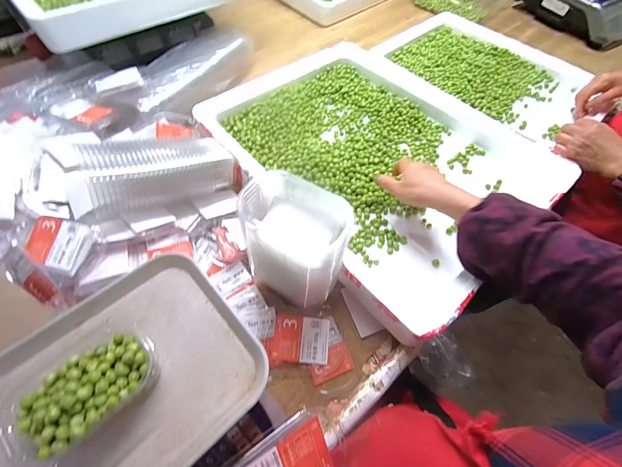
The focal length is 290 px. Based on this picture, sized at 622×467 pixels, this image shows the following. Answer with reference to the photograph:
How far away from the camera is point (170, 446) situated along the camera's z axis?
0.930 feet

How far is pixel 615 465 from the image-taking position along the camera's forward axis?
139 mm

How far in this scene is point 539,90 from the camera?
74.3 centimetres

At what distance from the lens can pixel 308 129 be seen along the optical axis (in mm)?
615

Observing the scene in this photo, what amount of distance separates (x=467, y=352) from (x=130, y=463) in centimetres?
118.7

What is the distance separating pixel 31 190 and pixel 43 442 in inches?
13.96

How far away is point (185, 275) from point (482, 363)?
120.6cm

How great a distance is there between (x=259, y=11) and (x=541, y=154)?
0.920 metres

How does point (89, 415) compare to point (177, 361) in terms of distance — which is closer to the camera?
point (89, 415)

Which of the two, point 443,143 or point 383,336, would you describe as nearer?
point 383,336

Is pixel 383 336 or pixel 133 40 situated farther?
pixel 133 40

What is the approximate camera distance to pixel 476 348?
1142 mm

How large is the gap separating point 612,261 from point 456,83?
0.605m

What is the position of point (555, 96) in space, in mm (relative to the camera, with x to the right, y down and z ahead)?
(621, -347, 737)

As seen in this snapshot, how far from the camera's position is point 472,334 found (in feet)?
3.800

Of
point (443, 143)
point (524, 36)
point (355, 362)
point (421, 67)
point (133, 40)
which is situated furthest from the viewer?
point (524, 36)

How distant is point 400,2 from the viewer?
1.037 metres

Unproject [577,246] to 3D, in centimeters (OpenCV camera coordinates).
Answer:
(26.8, 1.3, 29.1)

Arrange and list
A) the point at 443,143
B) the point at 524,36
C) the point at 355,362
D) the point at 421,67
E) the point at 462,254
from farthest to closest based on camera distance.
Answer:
the point at 524,36, the point at 421,67, the point at 443,143, the point at 355,362, the point at 462,254

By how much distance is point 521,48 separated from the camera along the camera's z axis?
31.47 inches

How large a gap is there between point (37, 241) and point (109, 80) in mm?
353

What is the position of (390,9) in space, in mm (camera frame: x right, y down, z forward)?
(276, -779, 1011)

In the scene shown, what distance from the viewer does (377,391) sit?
0.384 metres
